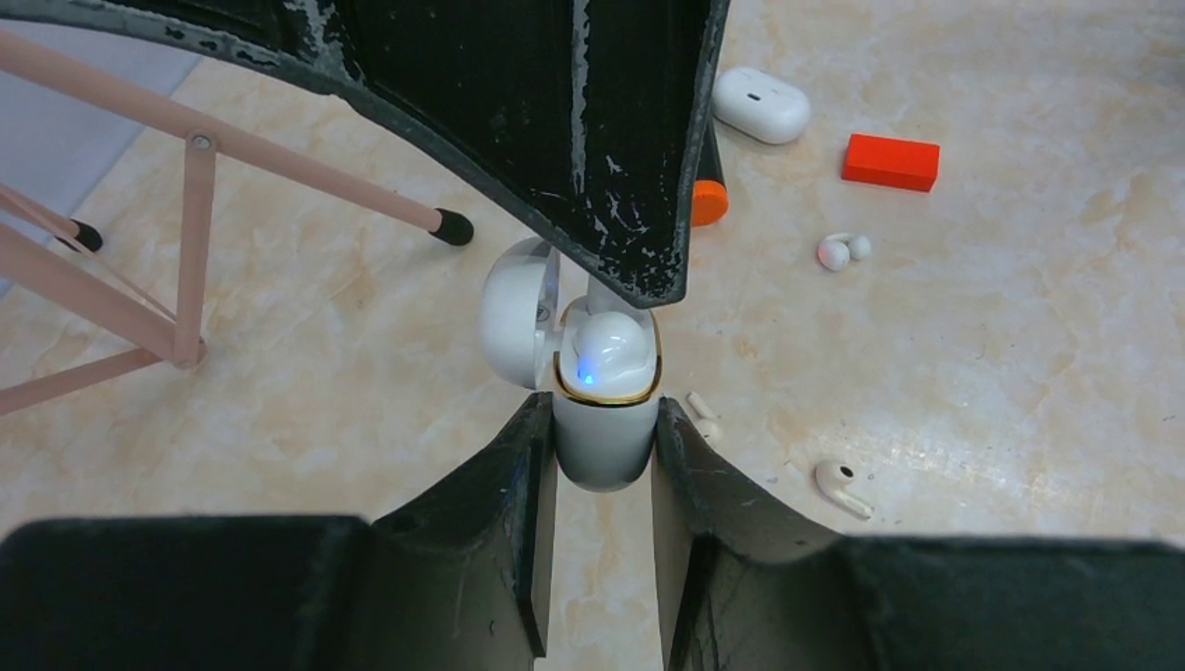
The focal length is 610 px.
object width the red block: 2.7 cm
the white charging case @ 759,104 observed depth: 36.9 cm
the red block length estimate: 5.1 cm
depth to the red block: 35.0 cm
